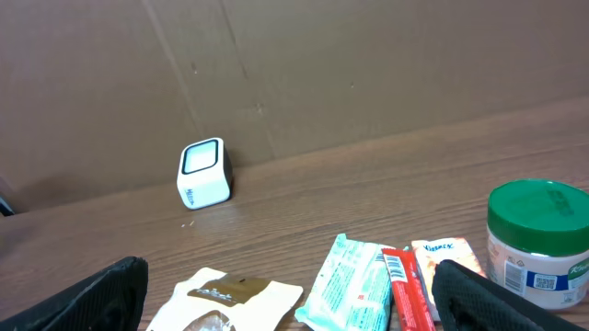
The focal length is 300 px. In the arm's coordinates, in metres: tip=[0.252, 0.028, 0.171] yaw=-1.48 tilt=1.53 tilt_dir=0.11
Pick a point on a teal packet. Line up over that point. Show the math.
Teal packet: pixel (351, 295)
Where the gripper would land: below the image
Gap right in the image ≈ 0.008 m
Gap up in the image ≈ 0.120 m
Image right, in the arm's axes = (cos(yaw), sin(yaw)) = (cos(-1.48), sin(-1.48)) = (0.091, -0.996)
Image up, in the arm's axes = (-sin(yaw), cos(yaw)) = (0.996, 0.091)
Move = gap right × image right + gap up × image up = 0.008 × (0.091, -0.996) + 0.120 × (0.996, 0.091) = (0.120, 0.003) m
New position = tip + move = (0.252, 0.028) + (0.120, 0.003) = (0.372, 0.031) m
Distance to move = √(0.120² + 0.003²) = 0.120 m
Lined up before moving (within 0.02 m)? 0.120 ≥ 0.02, so no
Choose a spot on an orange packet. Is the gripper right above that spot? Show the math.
Orange packet: pixel (406, 263)
Where the gripper would land: below the image
Gap right in the image ≈ 0.067 m
Gap up in the image ≈ 0.147 m
Image right, in the arm's axes = (cos(yaw), sin(yaw)) = (cos(-1.48), sin(-1.48)) = (0.091, -0.996)
Image up, in the arm's axes = (-sin(yaw), cos(yaw)) = (0.996, 0.091)
Move = gap right × image right + gap up × image up = 0.067 × (0.091, -0.996) + 0.147 × (0.996, 0.091) = (0.153, -0.053) m
New position = tip + move = (0.252, 0.028) + (0.153, -0.053) = (0.405, -0.025) m
Distance to move = √(0.153² + (-0.053)²) = 0.162 m
Lined up (within 0.02 m)? 0.162 ≥ 0.02, so no
